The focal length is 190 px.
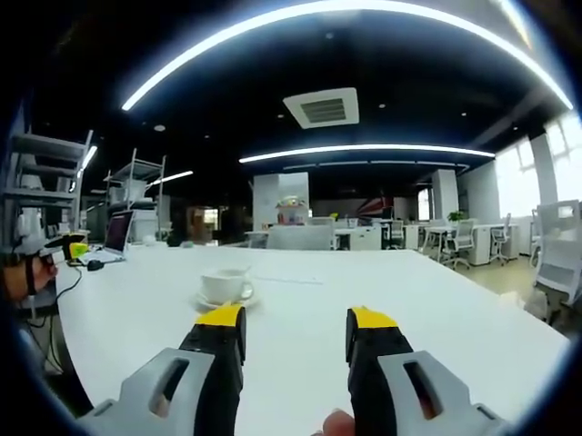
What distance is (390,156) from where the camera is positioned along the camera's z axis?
4.42m

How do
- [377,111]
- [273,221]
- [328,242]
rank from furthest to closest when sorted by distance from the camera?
[273,221], [377,111], [328,242]

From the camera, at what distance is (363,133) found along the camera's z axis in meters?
3.29

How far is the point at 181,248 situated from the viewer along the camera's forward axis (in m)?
1.21

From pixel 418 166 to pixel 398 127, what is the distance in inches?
107.17

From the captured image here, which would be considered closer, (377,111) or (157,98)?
(157,98)

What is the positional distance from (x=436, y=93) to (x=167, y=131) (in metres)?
4.47

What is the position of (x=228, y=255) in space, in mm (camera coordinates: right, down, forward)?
(-365, 198, 997)

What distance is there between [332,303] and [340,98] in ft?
8.00

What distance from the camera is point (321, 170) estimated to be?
5501 mm

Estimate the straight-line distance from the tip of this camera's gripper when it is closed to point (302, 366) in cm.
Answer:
14.1

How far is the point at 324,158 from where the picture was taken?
15.702 ft

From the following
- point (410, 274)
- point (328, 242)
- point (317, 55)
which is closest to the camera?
point (410, 274)

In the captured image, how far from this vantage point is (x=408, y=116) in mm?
2456

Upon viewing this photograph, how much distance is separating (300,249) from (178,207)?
17.247ft

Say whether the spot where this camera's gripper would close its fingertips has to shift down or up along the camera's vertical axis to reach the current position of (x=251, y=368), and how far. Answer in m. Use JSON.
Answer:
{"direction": "down", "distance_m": 0.128}

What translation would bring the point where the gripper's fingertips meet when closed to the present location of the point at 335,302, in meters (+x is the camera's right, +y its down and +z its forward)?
(0.077, 0.128, 0.266)

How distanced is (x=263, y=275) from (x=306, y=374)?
1.529ft

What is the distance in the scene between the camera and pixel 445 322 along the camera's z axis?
21.9cm

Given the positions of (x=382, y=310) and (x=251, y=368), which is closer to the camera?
(x=251, y=368)

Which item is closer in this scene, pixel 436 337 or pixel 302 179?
pixel 436 337

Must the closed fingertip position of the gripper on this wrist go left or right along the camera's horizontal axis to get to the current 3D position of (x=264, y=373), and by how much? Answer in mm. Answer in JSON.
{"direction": "left", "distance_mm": 48}

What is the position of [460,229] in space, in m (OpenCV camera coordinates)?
(3.008, 0.177, 2.539)

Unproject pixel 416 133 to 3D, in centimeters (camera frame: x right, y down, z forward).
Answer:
(238.4, -170.3, 294.3)

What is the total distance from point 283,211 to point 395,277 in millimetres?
3982

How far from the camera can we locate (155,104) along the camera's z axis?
1.91m

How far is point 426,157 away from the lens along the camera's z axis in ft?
13.70
